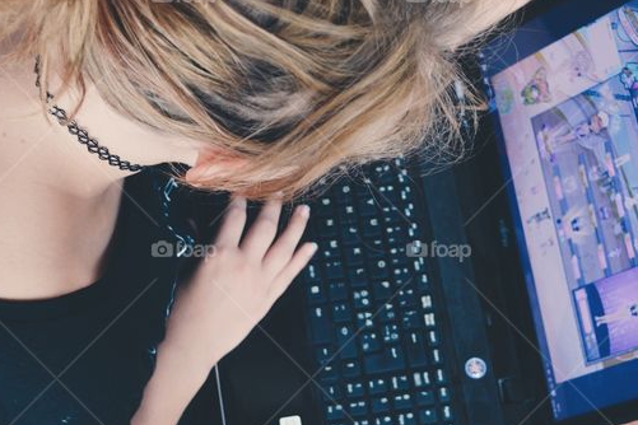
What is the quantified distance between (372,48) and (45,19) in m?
0.24

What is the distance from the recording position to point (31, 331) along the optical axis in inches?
30.2

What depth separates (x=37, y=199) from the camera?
77cm

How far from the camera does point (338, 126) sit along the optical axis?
643 millimetres

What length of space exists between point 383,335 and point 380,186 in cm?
17

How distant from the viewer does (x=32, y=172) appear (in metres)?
0.76

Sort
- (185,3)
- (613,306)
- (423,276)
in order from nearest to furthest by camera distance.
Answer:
1. (185,3)
2. (613,306)
3. (423,276)

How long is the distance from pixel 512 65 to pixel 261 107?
1.17 feet

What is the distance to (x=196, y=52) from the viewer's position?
57cm

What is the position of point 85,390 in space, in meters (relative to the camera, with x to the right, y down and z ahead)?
(-0.22, 0.17, 0.79)

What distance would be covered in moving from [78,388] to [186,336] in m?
0.15

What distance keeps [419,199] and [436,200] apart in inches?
0.7

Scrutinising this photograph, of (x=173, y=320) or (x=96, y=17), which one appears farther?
(x=173, y=320)

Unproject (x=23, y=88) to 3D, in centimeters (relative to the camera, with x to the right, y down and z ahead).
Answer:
(-25, -11, 74)

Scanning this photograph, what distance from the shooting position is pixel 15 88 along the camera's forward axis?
2.45ft

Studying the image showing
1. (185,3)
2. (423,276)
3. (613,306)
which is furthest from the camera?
(423,276)

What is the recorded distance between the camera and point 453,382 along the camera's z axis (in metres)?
0.84

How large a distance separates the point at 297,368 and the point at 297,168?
26 cm

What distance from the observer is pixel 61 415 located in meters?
0.77

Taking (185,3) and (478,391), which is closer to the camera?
(185,3)

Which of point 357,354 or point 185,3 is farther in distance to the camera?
point 357,354

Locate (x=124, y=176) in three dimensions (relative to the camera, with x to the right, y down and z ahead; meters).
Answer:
(-0.19, -0.03, 0.81)

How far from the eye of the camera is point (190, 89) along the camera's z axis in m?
0.60
